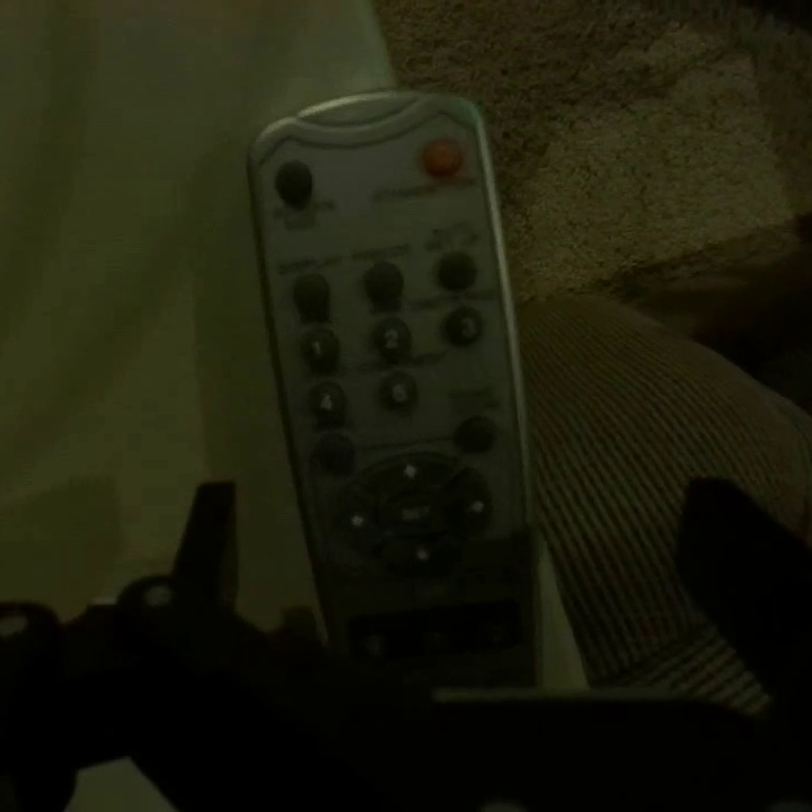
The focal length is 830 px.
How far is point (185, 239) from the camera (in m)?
0.164
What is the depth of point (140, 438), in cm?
17.6
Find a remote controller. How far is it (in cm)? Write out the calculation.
Pixel: (376, 212)
Endpoints: (282, 413), (519, 379)
Span in the image = √((519 - 282)² + (413 - 379)²) = 239 px
Real span ≈ 4.4 cm
Depth = focal length × real span / span in the image = 830 × 4.4 / 239 = 15.3 cm
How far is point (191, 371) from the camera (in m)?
0.171
